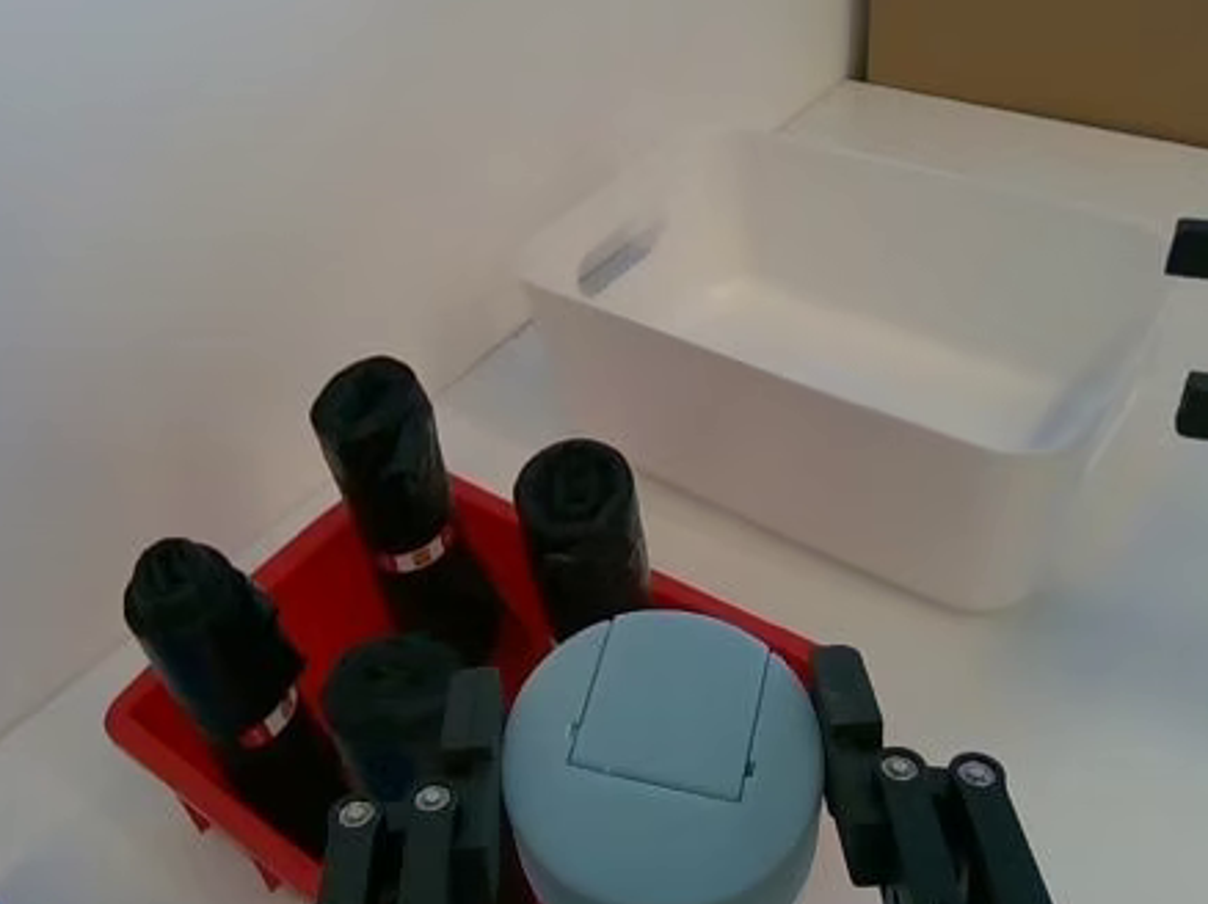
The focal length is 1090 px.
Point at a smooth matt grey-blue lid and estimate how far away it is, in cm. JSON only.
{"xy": [663, 759], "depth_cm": 16.8}
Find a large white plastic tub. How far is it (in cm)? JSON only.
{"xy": [776, 428], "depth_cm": 50.1}
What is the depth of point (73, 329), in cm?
47.7
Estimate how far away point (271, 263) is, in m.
0.554
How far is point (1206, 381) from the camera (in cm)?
29.6
